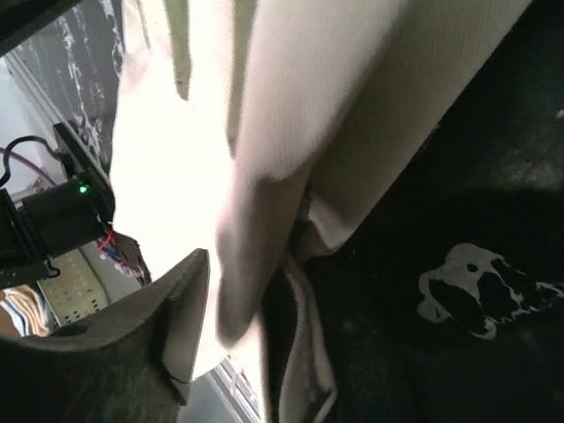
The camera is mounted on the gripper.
Prompt: What is the distance between the point at (342, 191) and the point at (470, 305), measured point to point? Measure in metres. Leave out the unit.
Response: 0.044

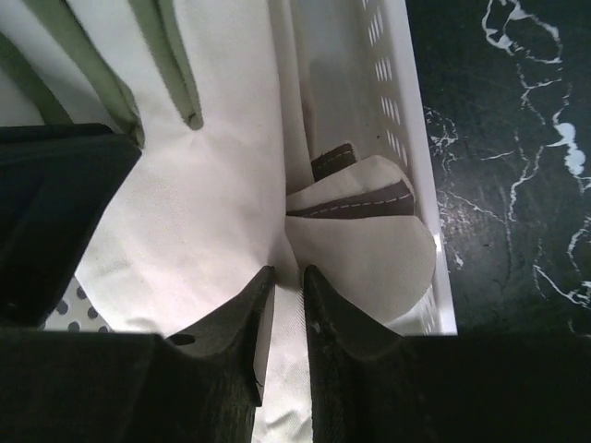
Prompt: What is the distance between the point at (564, 125) and the point at (165, 54), measured point to point? Measure in metres. Leave out the unit.
Response: 0.187

